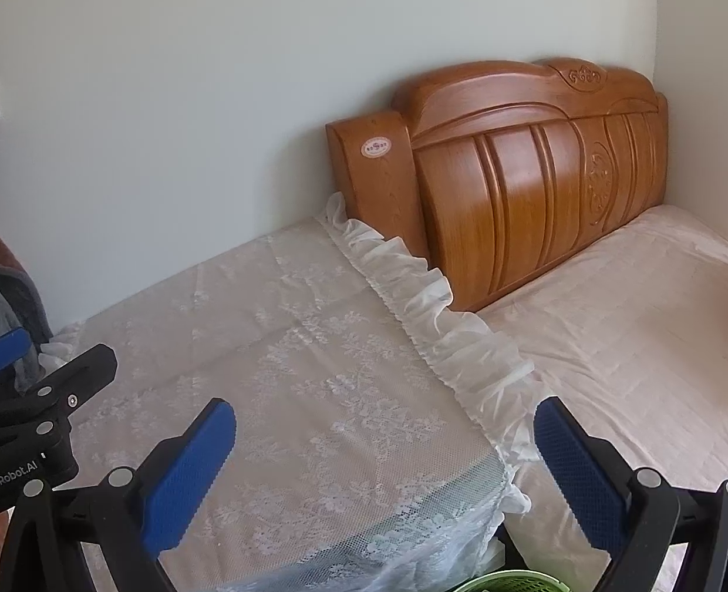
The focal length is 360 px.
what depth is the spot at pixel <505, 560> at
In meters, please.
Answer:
0.579
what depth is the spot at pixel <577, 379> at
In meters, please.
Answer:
0.689
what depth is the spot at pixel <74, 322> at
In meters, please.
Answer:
0.608
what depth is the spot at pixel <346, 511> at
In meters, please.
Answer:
0.305
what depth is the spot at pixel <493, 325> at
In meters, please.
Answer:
0.839
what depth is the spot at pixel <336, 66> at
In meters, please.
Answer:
0.600
